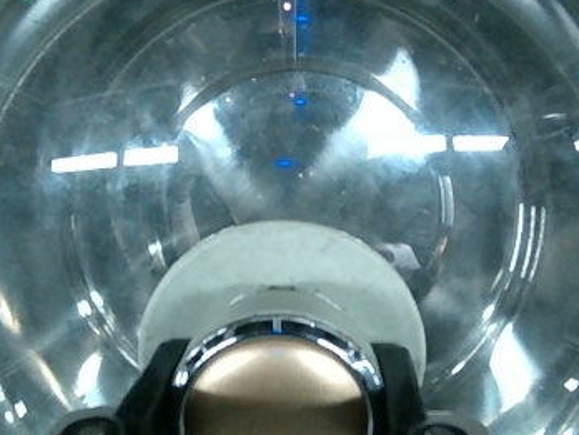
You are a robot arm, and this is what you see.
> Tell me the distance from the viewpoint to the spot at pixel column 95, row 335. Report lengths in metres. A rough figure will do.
It's about 0.21m away.
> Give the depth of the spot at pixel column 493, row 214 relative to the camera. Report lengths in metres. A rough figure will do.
I'd say 0.19m.
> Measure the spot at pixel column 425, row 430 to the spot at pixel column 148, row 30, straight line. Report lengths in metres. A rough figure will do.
I'd say 0.13m.
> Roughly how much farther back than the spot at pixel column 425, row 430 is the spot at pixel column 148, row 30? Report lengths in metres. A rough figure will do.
Around 0.06m, I think.
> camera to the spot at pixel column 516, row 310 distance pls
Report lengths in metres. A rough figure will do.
Around 0.20m.
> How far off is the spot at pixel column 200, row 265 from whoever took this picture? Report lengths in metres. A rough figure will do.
0.16m from the camera.
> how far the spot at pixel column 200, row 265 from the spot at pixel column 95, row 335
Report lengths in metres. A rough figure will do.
Somewhere around 0.07m.
